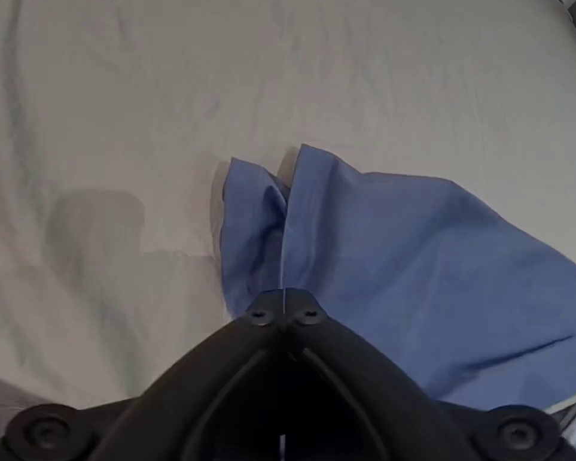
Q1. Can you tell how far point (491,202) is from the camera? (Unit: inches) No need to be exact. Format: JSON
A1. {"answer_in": 13}

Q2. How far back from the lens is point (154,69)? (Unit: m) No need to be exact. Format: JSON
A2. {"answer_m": 0.21}

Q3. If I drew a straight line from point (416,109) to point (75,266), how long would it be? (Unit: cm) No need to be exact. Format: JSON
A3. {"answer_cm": 31}

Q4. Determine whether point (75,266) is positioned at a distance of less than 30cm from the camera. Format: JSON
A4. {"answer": true}

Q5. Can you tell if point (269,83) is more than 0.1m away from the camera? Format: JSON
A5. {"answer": true}

